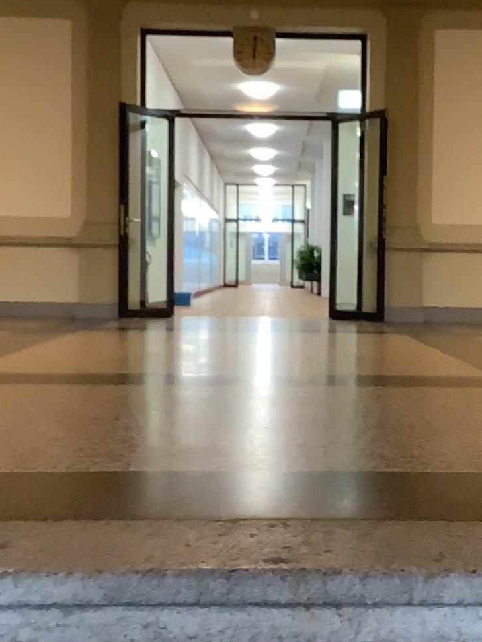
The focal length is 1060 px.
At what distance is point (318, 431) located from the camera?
3.34 m

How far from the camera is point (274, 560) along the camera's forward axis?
1986 mm

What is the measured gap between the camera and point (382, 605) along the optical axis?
6.41 feet

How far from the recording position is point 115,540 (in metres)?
2.11

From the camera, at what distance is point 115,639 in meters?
1.94

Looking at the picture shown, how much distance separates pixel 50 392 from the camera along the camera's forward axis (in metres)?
4.11

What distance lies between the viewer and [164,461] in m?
2.91
